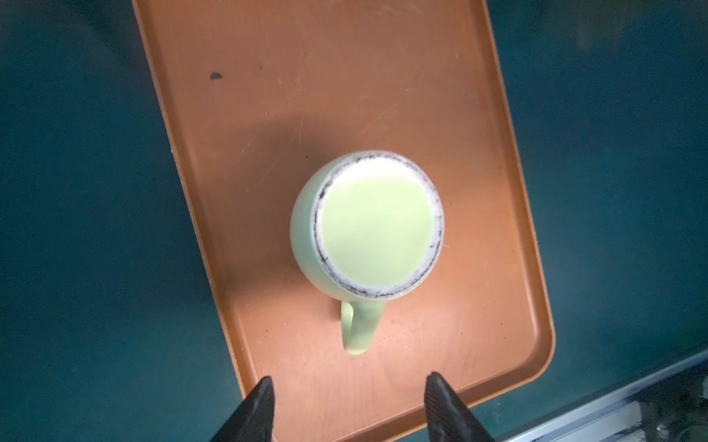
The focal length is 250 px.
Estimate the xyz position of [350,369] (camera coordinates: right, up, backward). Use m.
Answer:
(0.001, -0.102, -0.207)

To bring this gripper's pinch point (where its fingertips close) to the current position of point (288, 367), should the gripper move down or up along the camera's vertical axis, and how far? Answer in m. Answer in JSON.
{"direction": "down", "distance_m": 0.045}

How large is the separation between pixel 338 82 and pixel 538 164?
0.20 meters

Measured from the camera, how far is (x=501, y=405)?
234 millimetres

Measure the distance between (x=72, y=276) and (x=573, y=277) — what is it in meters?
0.43

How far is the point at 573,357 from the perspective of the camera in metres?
0.25

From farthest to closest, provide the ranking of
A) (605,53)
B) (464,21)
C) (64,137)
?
(605,53) → (464,21) → (64,137)

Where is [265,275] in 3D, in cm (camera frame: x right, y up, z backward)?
(-6.5, -2.6, -19.4)

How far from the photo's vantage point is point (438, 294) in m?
0.22

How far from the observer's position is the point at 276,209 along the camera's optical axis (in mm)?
195

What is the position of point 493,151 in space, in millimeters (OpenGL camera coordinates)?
(134, 76, -230)

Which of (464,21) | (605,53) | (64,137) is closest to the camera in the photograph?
(64,137)

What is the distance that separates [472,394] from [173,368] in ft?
0.82

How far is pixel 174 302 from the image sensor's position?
18.4 centimetres

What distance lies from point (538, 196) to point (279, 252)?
248 millimetres

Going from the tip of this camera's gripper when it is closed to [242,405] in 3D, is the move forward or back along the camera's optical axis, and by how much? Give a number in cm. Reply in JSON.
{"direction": "back", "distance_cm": 1.8}

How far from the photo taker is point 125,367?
0.18m

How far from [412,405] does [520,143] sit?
0.814 feet

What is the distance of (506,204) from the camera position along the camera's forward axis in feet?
0.76

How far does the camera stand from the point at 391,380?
0.21m

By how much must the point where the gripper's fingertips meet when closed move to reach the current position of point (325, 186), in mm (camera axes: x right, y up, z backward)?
(-10, 71, -9)

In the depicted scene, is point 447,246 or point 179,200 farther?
point 447,246

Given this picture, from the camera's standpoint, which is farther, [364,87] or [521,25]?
[521,25]

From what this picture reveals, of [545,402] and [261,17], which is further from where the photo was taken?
[545,402]

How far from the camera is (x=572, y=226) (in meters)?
0.25

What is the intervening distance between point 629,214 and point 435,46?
0.26 metres

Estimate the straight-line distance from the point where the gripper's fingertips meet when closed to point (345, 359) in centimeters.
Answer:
11.9
